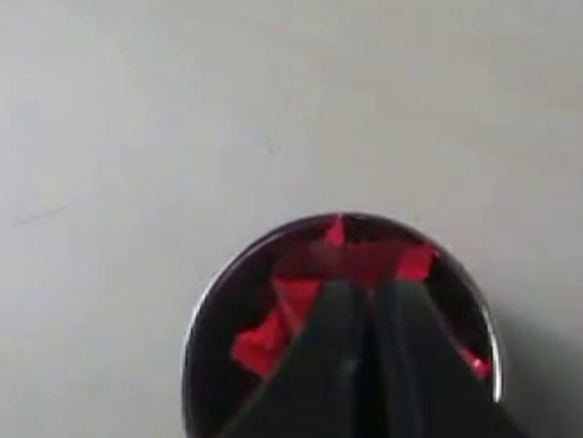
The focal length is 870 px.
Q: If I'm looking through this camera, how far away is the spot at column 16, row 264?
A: about 0.284 m
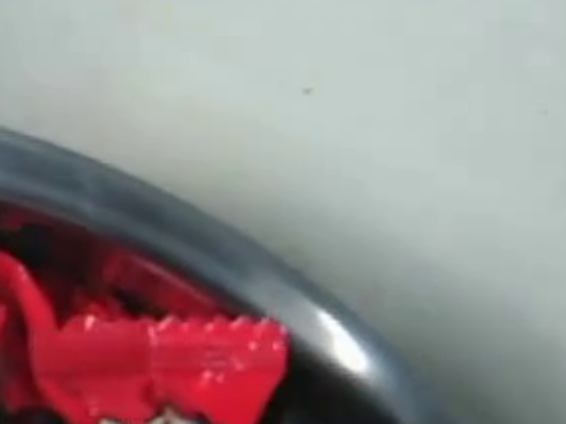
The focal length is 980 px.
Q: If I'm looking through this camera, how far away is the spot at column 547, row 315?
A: about 0.164 m
